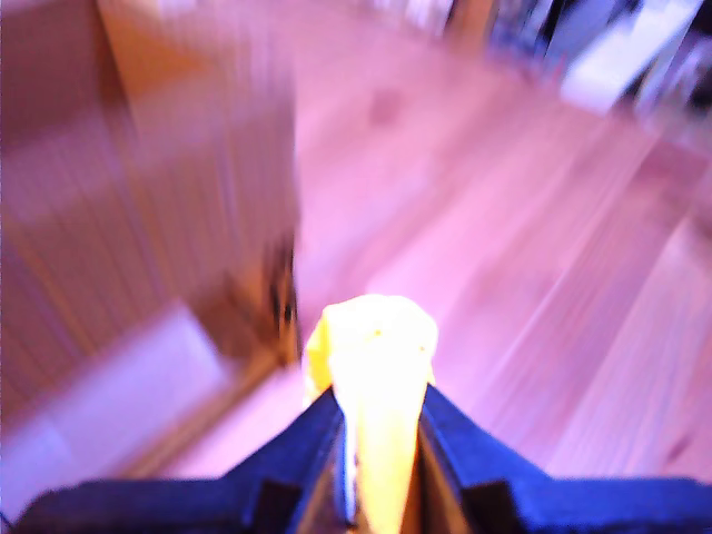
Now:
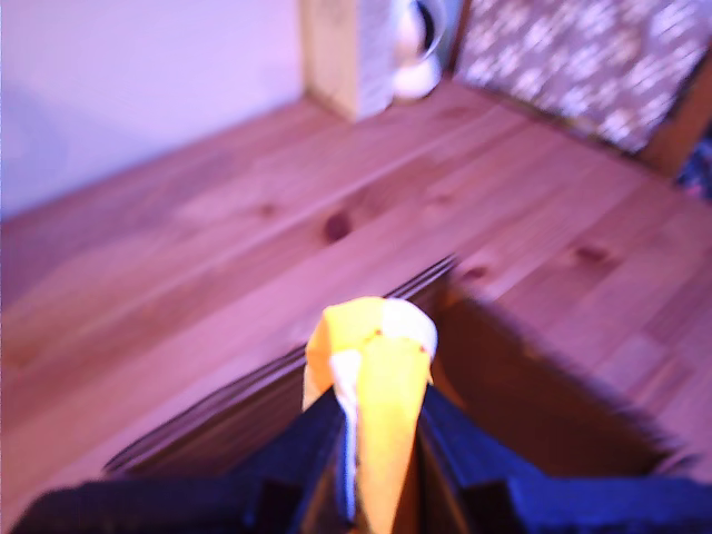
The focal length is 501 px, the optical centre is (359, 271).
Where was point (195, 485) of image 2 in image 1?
on the gripper
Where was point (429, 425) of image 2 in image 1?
on the gripper
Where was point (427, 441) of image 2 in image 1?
on the gripper
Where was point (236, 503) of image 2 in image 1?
on the gripper
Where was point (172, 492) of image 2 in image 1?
on the gripper
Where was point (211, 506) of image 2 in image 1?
on the gripper
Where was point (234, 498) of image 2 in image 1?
on the gripper
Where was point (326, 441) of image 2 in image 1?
on the gripper
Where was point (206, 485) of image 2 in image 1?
on the gripper
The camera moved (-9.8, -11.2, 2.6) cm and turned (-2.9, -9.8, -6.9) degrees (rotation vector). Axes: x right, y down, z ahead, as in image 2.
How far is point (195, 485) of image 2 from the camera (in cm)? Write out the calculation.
Match in image 1: it moves with the camera, so can't triangulate
Estimated depth ≈ 5.6 cm
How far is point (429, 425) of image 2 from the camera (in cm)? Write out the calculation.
Match in image 1: it moves with the camera, so can't triangulate
Estimated depth ≈ 10.1 cm
